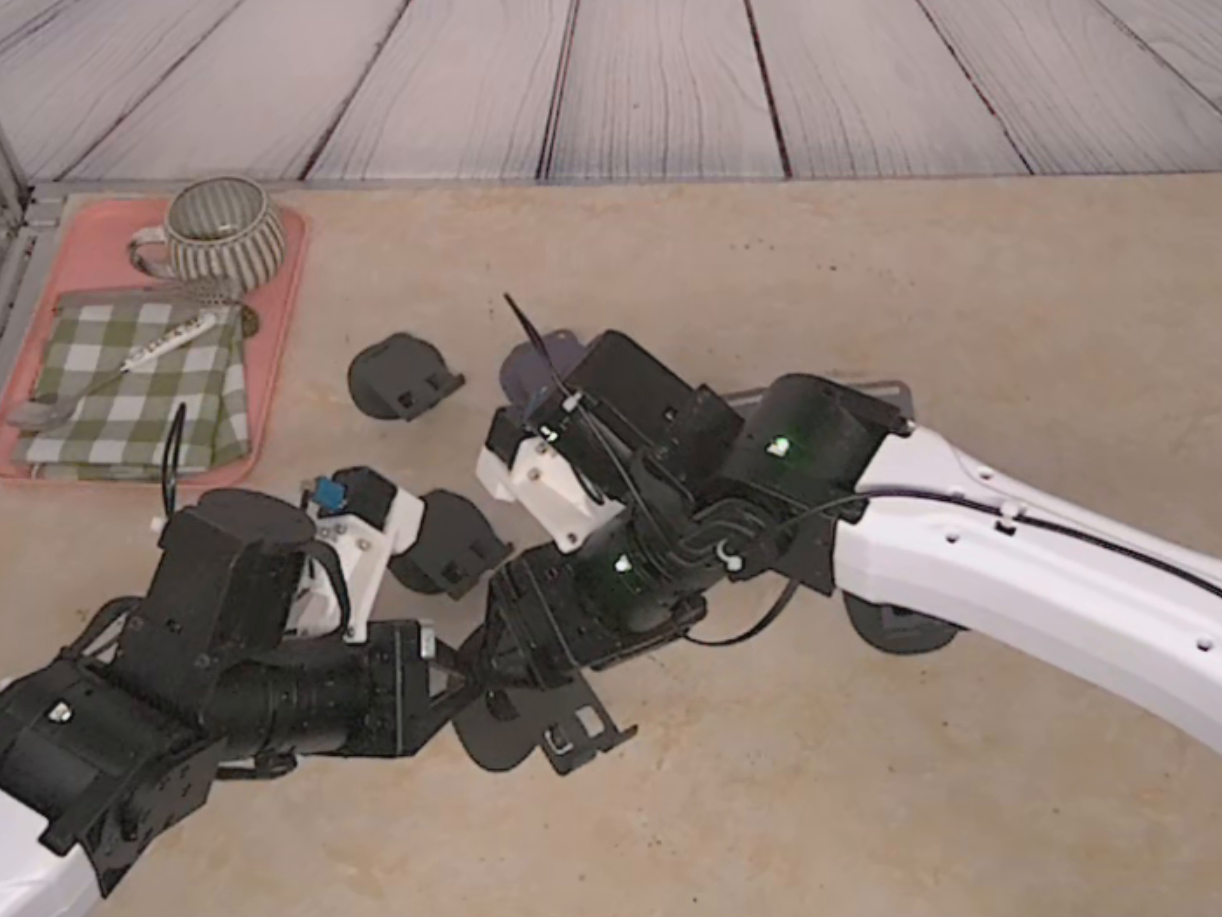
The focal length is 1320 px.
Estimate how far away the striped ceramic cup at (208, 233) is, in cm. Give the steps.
Opposite edges: (131, 233), (285, 233)
Actual size: about 13.0 cm
Size in pixels = 285 - 131 = 154 px
Depth = focal length * actual size / size in pixels = 1320 * 13.0 / 154 = 111.4 cm
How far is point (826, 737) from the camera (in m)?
0.899
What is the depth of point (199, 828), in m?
0.862
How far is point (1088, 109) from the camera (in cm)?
121.6
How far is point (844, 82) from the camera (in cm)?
119.8
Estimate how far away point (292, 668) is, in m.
0.636
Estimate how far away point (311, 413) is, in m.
1.080
